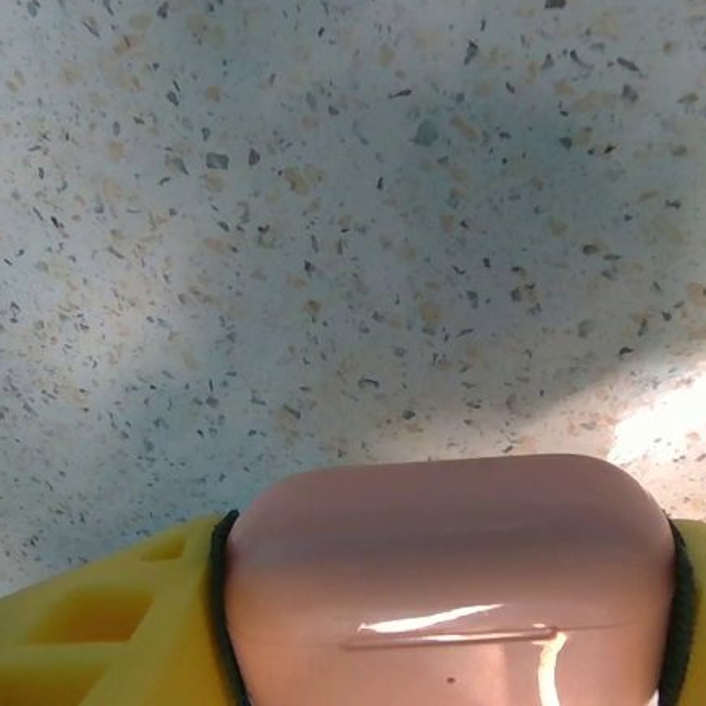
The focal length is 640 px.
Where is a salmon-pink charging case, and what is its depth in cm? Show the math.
Position in the image: (482, 580)
Edge pixels: (226, 580), (672, 580)
Size in pixels = 672 - 226 = 446 px
Actual size ≈ 5.1 cm
Depth = focal length × actual size / size in pixels = 640 × 5.1 / 446 = 7.3 cm
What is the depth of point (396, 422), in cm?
13.5
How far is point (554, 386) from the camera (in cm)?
12.0
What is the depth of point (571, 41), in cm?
9.0
